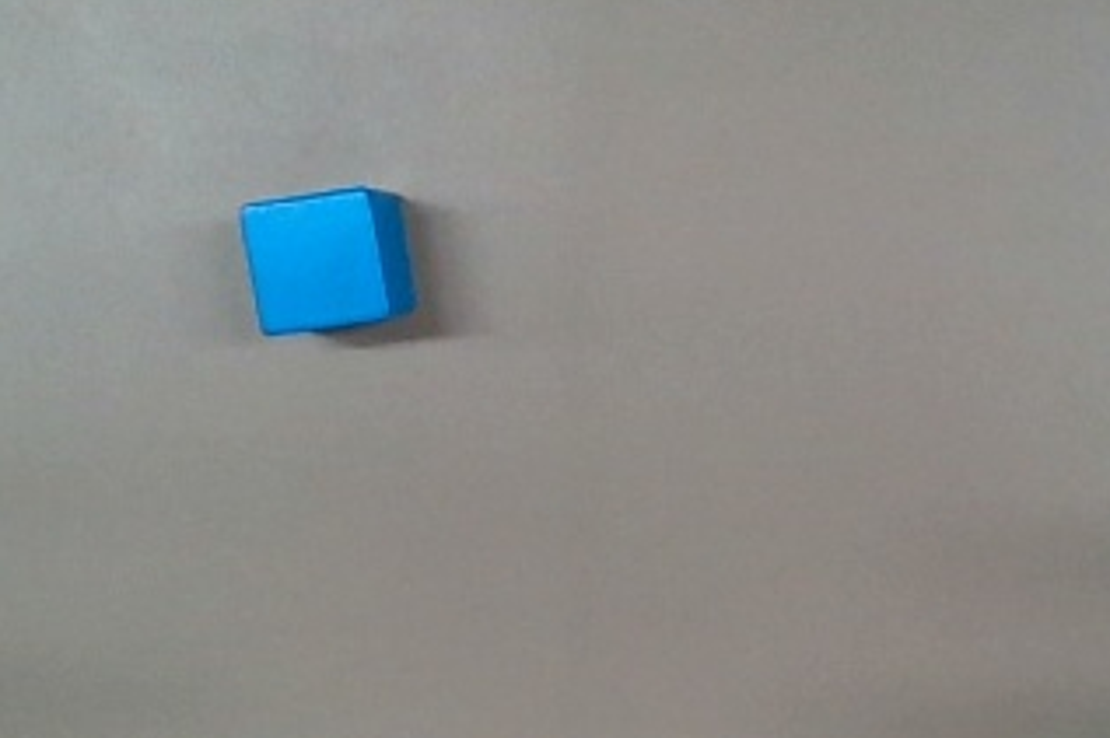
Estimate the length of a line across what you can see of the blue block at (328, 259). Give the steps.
Actual size ≈ 5.0 cm
Edges: (318, 192), (339, 327)
Apparent size = √((339 − 318)² + (327 − 192)²) = 137 px
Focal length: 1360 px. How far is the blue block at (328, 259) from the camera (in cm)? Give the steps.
Depth = focal length × actual size / apparent size = 1360 × 5.0 / 137 = 49.6 cm
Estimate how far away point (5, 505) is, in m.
0.564
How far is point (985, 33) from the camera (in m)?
0.524
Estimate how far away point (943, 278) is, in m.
0.539
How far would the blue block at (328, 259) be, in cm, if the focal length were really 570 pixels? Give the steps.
Depth = focal length × actual size / apparent size = 570 × 5.0 / 137 = 20.8 cm
